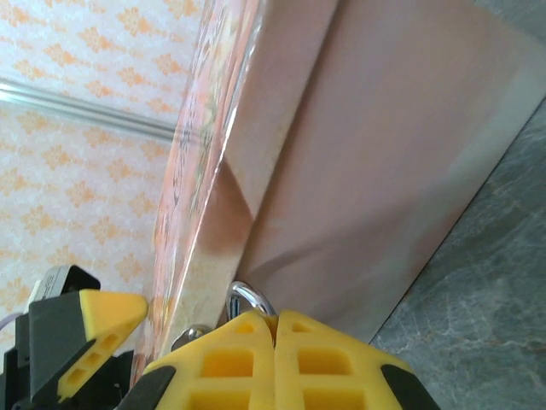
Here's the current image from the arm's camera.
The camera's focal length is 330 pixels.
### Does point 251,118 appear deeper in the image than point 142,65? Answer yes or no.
no

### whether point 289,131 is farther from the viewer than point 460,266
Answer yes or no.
no

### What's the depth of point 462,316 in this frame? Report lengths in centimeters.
approximately 10.7cm

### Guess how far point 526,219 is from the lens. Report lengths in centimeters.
approximately 9.4cm

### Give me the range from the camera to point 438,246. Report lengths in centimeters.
approximately 11.8cm

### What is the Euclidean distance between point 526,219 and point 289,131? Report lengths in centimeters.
approximately 7.4cm

